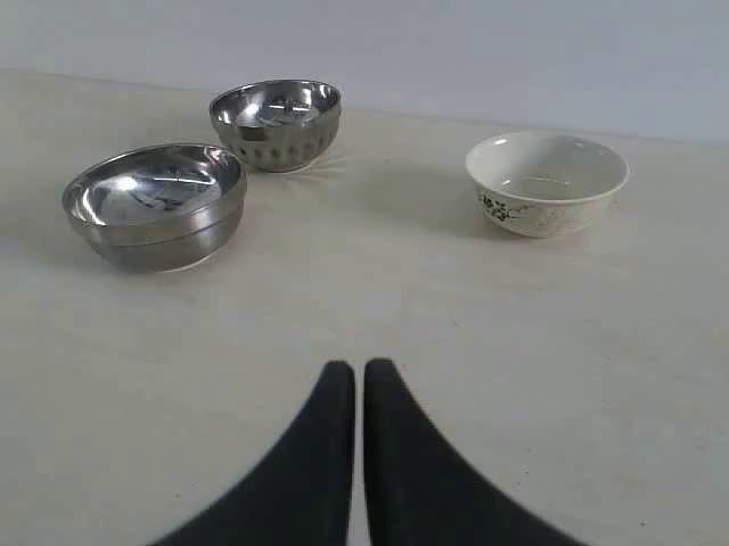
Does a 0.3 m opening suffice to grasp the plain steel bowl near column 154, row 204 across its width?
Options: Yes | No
Yes
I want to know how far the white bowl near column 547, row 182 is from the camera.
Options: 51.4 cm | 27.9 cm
51.4 cm
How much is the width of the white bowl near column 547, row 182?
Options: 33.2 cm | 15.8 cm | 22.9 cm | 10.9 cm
10.9 cm
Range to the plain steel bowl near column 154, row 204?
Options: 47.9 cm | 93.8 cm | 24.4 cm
47.9 cm
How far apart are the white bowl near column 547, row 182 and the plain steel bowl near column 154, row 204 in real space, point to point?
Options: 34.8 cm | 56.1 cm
34.8 cm
